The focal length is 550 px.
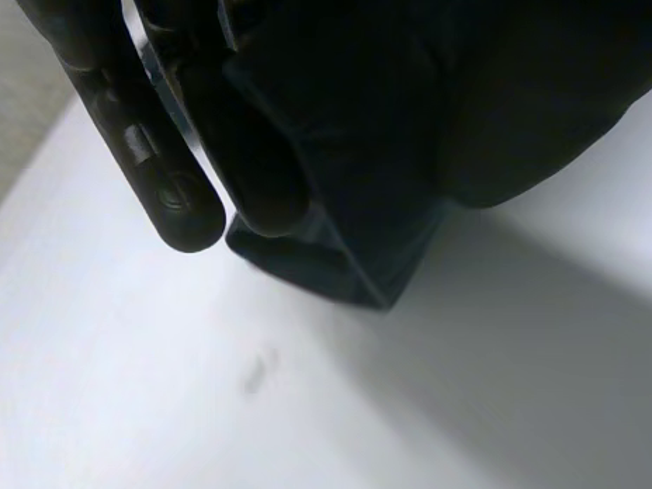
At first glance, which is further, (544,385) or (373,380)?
(373,380)

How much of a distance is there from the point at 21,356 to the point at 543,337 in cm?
43.4

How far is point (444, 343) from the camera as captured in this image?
21.5 centimetres

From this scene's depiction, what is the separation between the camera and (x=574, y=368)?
0.18m

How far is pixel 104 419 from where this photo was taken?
0.34 meters

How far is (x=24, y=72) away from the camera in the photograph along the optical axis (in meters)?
0.67

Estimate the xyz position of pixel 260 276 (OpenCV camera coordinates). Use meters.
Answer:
(-0.036, 0.017, 0.304)

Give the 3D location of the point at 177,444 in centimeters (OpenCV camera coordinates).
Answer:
(-7.7, 10.5, 28.9)

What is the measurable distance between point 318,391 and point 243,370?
0.05 metres

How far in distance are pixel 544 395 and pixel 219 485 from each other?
0.16 meters

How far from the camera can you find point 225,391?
0.28m

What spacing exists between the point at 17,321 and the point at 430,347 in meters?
0.43

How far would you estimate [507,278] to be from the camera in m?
0.21

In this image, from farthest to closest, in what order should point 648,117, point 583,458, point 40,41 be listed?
1. point 40,41
2. point 648,117
3. point 583,458

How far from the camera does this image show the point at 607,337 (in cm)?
17.8

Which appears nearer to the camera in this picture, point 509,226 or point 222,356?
point 509,226

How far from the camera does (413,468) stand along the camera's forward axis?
7.95 inches

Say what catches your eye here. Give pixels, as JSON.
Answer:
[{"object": "shorts", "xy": [349, 138]}]
